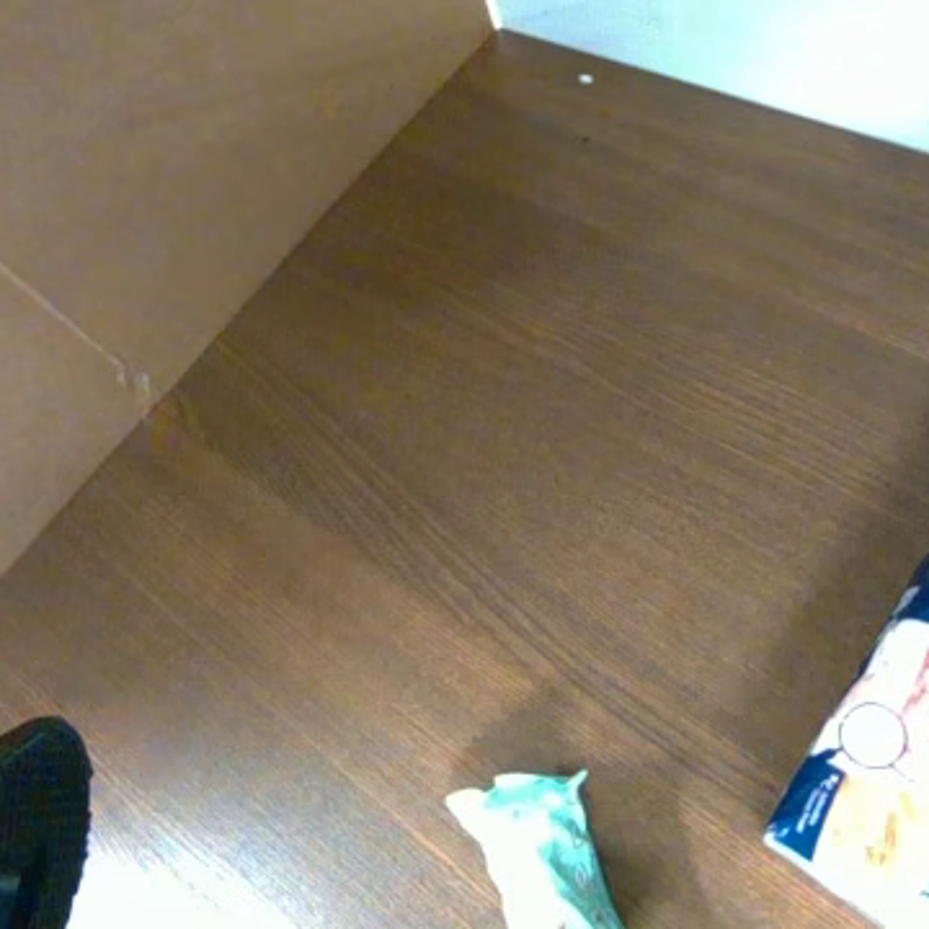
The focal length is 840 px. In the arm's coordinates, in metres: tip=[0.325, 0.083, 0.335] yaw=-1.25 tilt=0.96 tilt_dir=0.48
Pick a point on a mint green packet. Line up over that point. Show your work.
Mint green packet: pixel (522, 816)
Going straight down, the gripper lands at: (708, 872)
Gap right in the image ≈ -0.078 m
Gap up in the image ≈ 0.021 m
Image right, in the arm's axes = (cos(yaw), sin(yaw)) = (cos(-1.25), sin(-1.25)) = (0.315, -0.949)
Image up, in the arm's axes = (-sin(yaw), cos(yaw)) = (0.949, 0.315)
Move = gap right × image right + gap up × image up = -0.078 × (0.315, -0.949) + 0.021 × (0.949, 0.315) = (-0.005, 0.081) m
New position = tip + move = (0.325, 0.083) + (-0.005, 0.081) = (0.320, 0.164) m
Distance to move = √((-0.005)² + 0.081²) = 0.081 m
Lined up to begin with (within 0.02 m)? 0.081 ≥ 0.02, so no
